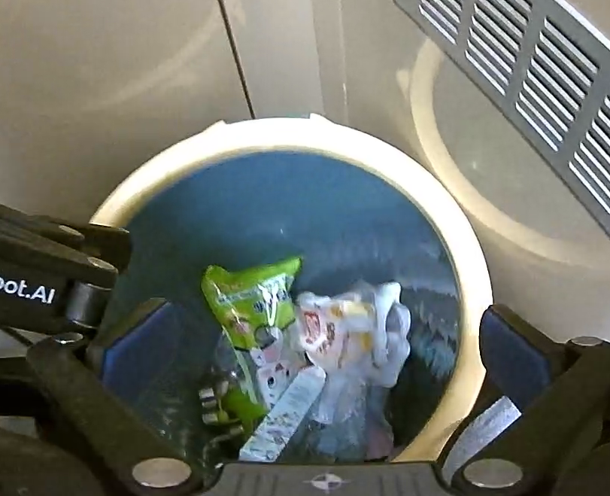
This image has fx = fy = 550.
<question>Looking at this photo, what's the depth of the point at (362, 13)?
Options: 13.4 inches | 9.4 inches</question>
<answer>13.4 inches</answer>
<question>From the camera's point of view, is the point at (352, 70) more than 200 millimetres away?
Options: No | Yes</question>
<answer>Yes</answer>
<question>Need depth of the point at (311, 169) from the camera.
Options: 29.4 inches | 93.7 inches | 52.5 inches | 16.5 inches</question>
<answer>16.5 inches</answer>
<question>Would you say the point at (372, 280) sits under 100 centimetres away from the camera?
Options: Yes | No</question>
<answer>Yes</answer>
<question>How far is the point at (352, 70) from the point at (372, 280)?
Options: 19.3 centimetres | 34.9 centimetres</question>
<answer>19.3 centimetres</answer>
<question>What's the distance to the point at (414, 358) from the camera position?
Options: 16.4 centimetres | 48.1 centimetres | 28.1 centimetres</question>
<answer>48.1 centimetres</answer>
